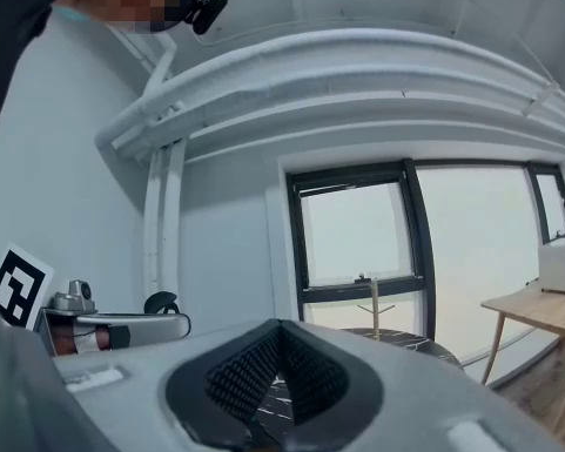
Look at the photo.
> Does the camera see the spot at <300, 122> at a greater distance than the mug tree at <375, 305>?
yes
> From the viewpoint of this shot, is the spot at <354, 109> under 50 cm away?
no
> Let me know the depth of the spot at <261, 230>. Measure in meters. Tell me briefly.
Seen from the camera, the spot at <261, 230> lies at a depth of 1.013 m.
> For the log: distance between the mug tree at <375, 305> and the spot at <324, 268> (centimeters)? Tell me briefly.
The Euclidean distance from the mug tree at <375, 305> to the spot at <324, 268> measures 68.0 cm.
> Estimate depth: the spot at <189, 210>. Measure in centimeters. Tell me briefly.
Along the camera's viewing axis, the spot at <189, 210> is 115.4 cm out.
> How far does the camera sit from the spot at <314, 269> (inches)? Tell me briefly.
The spot at <314, 269> appears at a camera distance of 50.2 in.
